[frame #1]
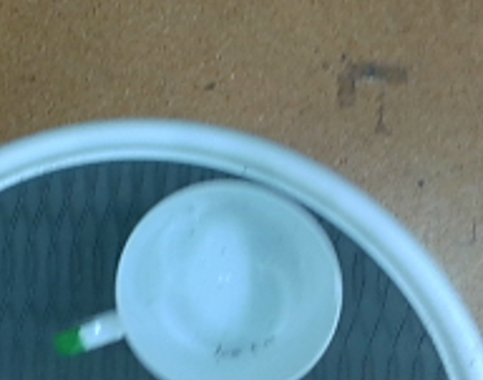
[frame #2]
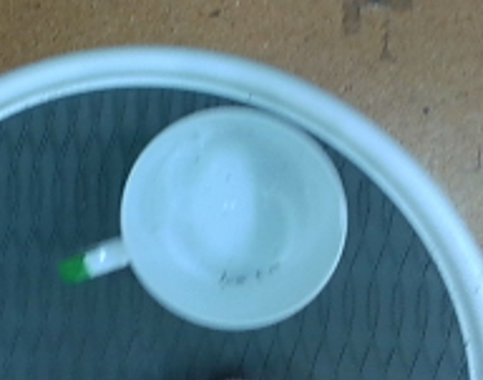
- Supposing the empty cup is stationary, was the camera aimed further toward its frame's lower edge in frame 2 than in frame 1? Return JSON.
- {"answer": "yes"}
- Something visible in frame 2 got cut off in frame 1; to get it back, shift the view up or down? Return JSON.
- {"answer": "down"}
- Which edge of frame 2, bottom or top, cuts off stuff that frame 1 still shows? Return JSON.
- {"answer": "top"}
